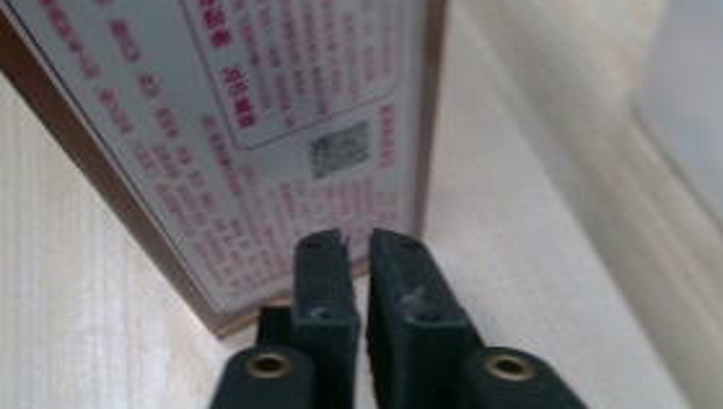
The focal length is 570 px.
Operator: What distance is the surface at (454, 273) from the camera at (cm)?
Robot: Roughly 14.9 centimetres from the viewpoint.
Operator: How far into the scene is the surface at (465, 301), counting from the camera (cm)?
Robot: It's roughly 14.5 centimetres from the lens.
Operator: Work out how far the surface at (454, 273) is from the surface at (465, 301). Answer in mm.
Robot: Straight line: 8 millimetres.
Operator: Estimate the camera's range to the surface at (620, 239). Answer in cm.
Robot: The depth is 15.2 centimetres.
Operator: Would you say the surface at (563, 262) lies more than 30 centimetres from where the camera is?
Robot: No.
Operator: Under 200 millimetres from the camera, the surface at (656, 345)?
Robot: Yes.
